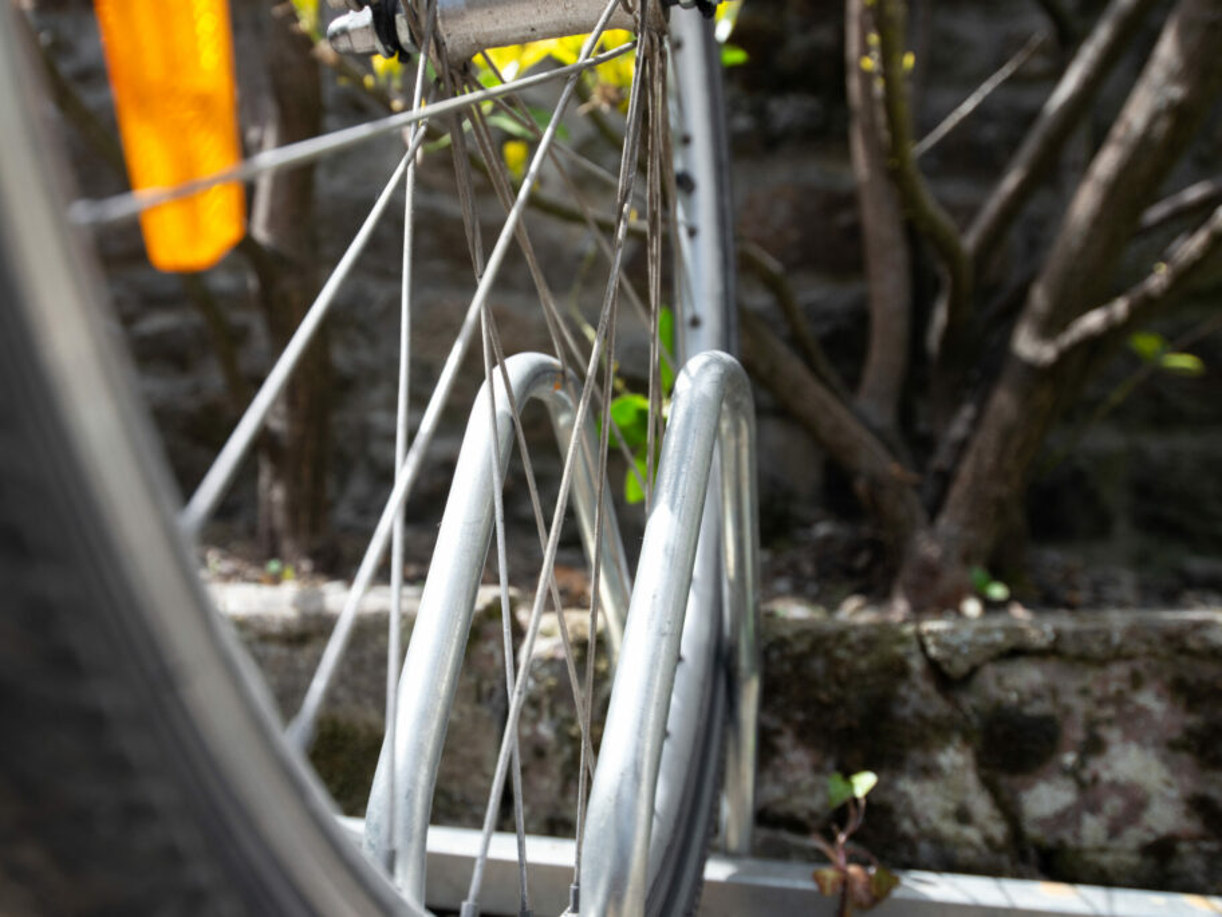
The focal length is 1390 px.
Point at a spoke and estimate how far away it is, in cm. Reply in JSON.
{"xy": [611, 357], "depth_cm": 44.1}
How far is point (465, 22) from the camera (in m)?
0.439
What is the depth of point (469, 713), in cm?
61.9
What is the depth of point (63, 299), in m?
0.269
